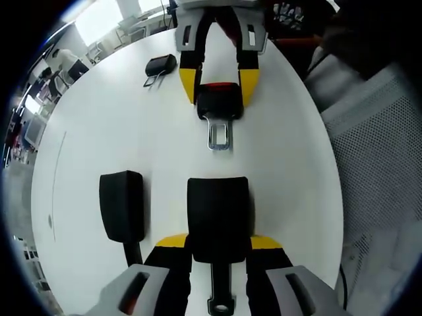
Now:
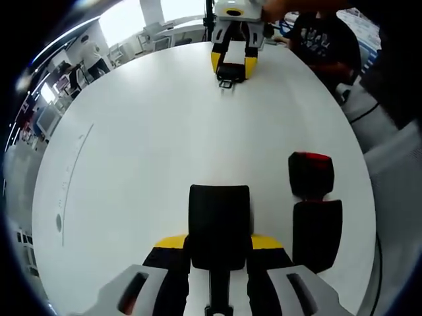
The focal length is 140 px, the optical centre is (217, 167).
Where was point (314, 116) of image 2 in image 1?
hidden
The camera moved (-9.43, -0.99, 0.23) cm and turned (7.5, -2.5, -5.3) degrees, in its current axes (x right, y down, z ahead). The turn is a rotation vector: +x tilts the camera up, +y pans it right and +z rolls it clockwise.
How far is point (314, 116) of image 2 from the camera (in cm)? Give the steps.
Match in image 1: hidden, so can't triangulate
Depth by eye ≈ 18.4 cm
